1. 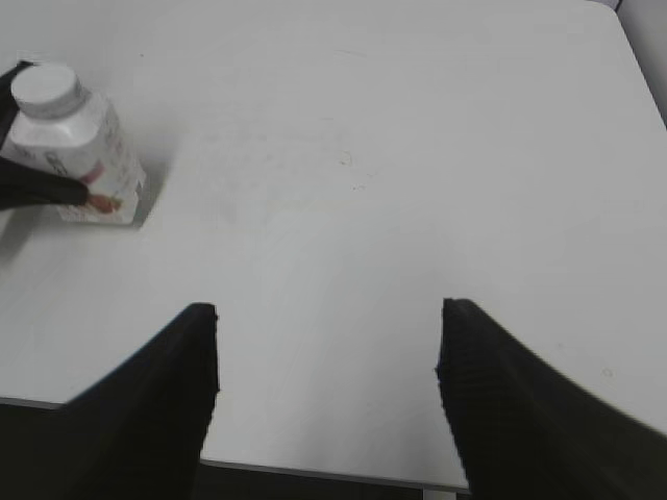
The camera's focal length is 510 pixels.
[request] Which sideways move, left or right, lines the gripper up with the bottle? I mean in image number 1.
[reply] left
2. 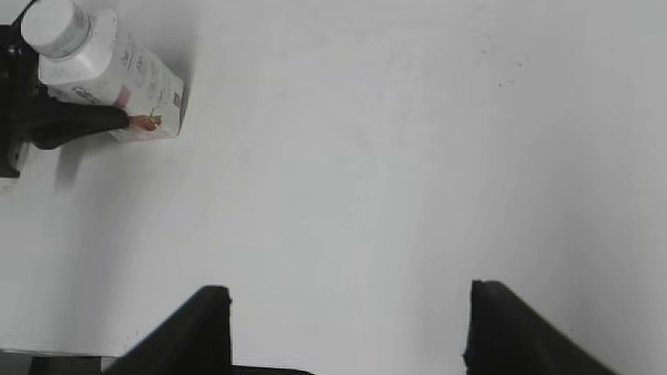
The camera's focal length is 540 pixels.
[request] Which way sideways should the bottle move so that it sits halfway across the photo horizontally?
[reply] right
